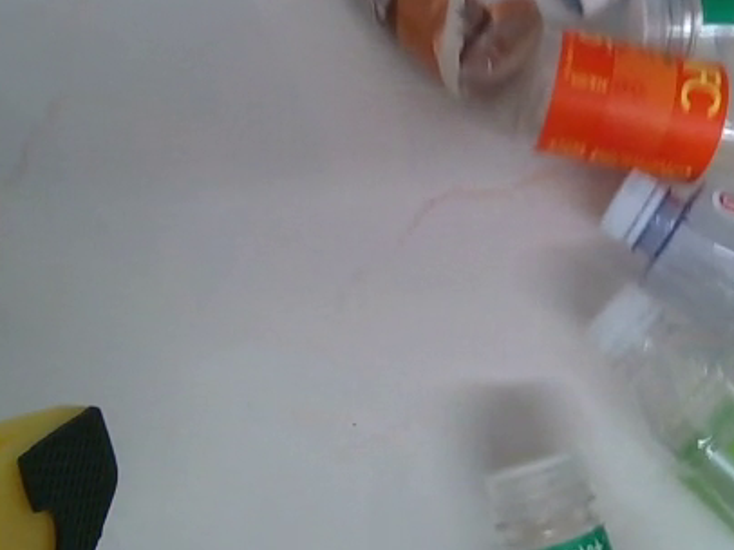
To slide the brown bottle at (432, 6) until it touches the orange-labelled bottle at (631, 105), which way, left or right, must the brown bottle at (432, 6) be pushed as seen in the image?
Right

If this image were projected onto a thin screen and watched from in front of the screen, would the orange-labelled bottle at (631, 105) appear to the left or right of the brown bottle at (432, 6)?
Right

